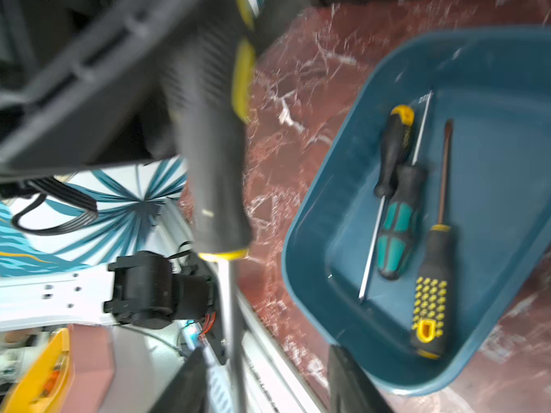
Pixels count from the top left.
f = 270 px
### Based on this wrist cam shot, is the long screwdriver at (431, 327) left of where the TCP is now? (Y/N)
N.

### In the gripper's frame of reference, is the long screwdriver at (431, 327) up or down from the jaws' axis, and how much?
78 mm down.

